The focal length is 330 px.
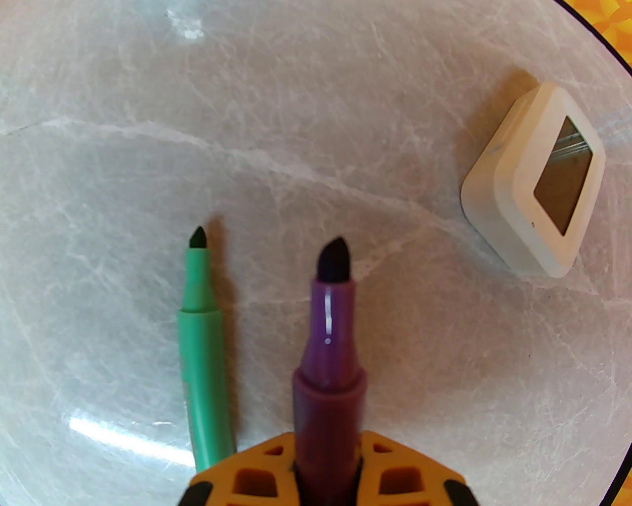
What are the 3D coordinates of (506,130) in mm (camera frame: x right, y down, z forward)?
(77, -58, 110)

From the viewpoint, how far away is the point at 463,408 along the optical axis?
4.85 inches

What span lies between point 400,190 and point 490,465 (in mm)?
140

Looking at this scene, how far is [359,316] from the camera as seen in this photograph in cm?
11.5

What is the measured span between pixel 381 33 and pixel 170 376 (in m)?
0.17

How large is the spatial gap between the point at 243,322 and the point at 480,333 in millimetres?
93

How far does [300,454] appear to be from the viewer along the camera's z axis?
63 millimetres

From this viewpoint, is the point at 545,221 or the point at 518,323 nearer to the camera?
the point at 545,221

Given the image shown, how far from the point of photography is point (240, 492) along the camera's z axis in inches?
2.46

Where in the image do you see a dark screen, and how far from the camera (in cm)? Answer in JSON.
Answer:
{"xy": [565, 183], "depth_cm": 10.4}

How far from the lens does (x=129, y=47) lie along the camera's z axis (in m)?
0.10

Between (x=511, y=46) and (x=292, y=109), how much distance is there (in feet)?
0.46

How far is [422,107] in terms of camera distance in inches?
4.67

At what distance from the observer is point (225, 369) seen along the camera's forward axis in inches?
4.27

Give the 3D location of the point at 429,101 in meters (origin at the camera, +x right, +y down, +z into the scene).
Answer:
(0.046, -0.071, 0.119)

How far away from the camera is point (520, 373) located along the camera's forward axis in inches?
5.04

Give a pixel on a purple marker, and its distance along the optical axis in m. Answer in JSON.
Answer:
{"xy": [331, 356], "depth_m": 0.057}

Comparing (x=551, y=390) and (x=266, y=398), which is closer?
(x=266, y=398)

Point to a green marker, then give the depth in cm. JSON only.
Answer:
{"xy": [200, 346], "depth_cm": 9.5}
